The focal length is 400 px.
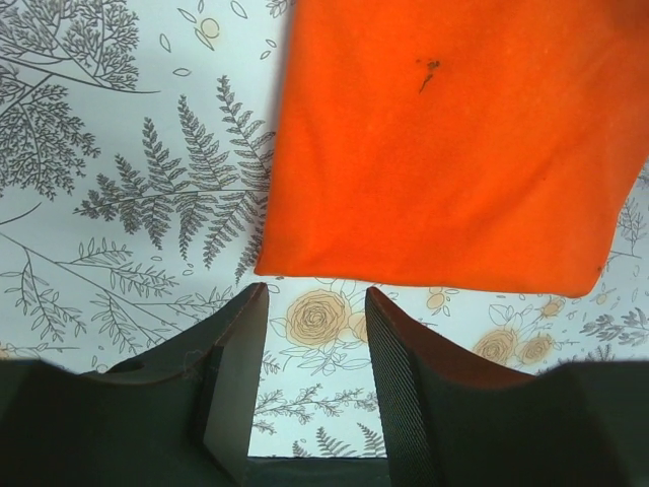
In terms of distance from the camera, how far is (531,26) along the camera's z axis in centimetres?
18.6

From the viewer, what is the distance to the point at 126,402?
0.04m

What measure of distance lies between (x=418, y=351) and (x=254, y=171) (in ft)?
0.44

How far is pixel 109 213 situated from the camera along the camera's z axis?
182mm

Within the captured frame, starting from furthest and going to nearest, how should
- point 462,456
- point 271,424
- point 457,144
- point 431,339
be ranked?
point 271,424
point 457,144
point 431,339
point 462,456

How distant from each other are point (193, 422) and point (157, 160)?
14.1cm

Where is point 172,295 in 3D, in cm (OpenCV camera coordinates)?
(-7.5, 2.5, 20.7)

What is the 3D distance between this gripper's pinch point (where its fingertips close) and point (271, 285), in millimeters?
75

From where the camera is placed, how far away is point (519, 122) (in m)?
0.20

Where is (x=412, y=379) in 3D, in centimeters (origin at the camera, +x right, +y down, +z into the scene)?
(1.8, 2.5, 7.4)

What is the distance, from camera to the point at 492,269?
9.32 inches

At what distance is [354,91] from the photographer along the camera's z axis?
0.18 m

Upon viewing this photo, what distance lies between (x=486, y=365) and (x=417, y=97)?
14.6 cm

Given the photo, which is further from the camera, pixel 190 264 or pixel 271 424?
pixel 271 424

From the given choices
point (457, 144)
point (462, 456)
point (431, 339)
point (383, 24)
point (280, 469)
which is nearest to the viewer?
point (462, 456)

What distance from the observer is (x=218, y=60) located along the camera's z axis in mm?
169

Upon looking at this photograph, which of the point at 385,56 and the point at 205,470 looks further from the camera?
the point at 385,56

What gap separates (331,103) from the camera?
179 millimetres

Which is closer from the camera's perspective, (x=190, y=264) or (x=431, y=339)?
(x=431, y=339)

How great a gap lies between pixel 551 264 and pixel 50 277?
0.28 metres

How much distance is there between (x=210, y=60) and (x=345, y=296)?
143 mm

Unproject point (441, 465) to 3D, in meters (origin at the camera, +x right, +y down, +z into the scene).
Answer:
(0.020, 0.035, 0.064)

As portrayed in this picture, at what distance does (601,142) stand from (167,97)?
0.23 meters

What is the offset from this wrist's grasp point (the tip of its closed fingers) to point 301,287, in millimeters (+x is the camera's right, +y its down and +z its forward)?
(-7, 5, 77)

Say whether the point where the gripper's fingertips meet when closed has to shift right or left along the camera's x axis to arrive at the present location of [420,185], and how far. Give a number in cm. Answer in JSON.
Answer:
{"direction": "right", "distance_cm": 5.5}

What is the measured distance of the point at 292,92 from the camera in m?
0.17

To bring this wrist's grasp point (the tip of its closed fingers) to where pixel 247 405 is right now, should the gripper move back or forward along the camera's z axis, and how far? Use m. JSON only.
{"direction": "back", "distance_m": 0.035}
